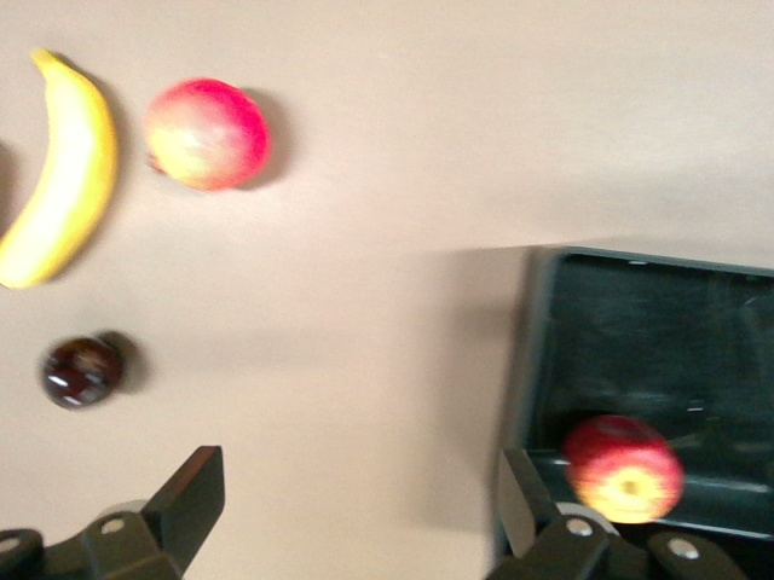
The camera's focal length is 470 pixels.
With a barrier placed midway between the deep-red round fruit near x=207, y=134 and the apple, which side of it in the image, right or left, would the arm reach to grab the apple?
right
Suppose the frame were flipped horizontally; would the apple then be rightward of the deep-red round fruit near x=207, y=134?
no
